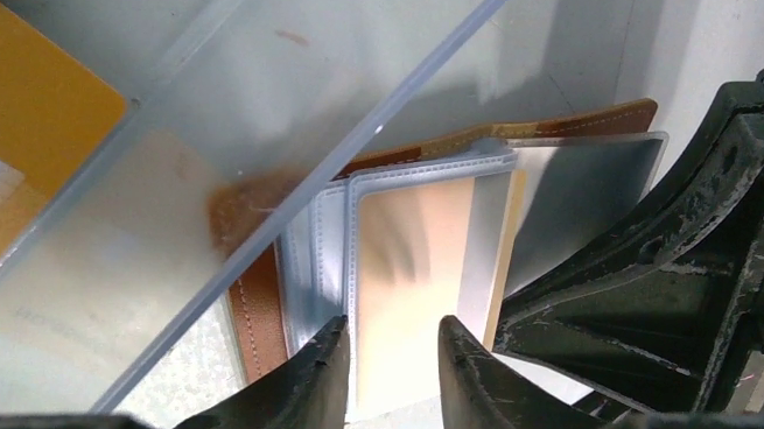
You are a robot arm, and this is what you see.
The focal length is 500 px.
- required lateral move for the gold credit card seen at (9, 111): Left.
